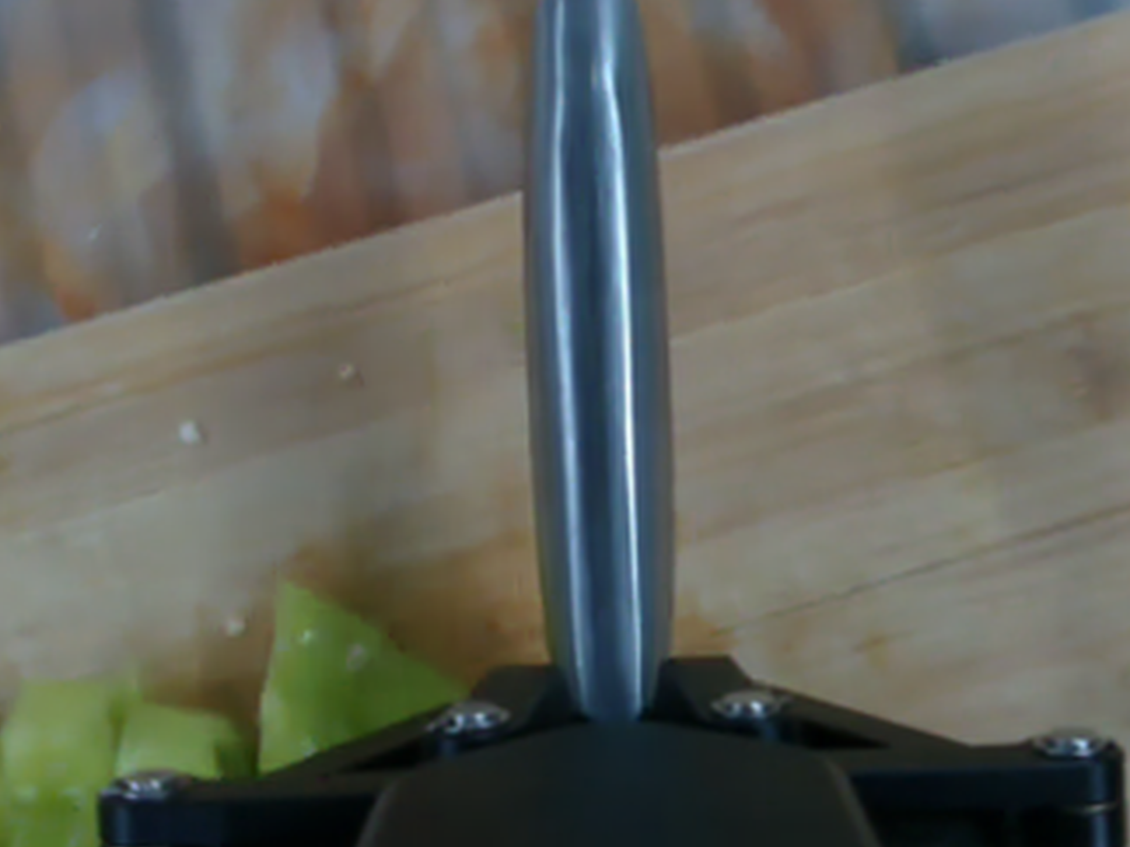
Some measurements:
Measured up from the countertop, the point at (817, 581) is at 0.016m.
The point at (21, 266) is 0.000m above the countertop.
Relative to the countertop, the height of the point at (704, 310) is 0.016m.
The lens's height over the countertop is 0.333m.
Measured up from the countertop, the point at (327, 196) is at 0.000m.
